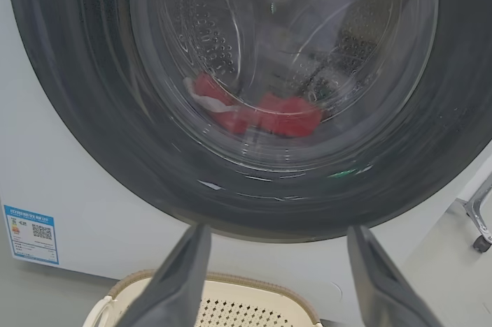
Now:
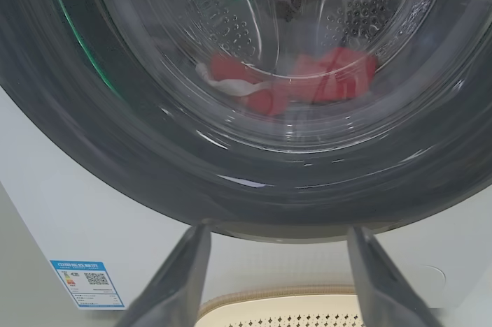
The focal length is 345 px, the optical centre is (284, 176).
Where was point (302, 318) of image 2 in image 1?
[221, 303]
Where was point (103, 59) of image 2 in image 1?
[118, 58]
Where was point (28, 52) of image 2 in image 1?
[62, 37]
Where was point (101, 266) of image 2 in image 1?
[50, 221]
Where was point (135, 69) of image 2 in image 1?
[139, 71]
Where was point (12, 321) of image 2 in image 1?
out of view
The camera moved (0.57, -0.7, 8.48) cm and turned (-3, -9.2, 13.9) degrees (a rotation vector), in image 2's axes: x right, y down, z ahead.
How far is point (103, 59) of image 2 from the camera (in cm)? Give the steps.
Same point in image 1: (118, 58)
Lens distortion: small
Corrected for the turn = (118, 58) rotated by (3, 9.2, -13.9) degrees = (156, 81)
Shift in x = 156 - 103 = 53 px
Pixels from centre = 156 - 284 = -128 px
Depth = (focal length × move right - pixels from centre × move ahead) / shift = (345 × 0.57 - (-128) × 8.48) / 53 = (196.65 - (-1085.44)) / 53 = 1282.09 / 53 = 24.2 cm
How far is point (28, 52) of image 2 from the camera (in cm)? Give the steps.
Same point in image 1: (62, 37)
Lens distortion: too large to triangulate
Depth by eye ≈ 22.5 cm
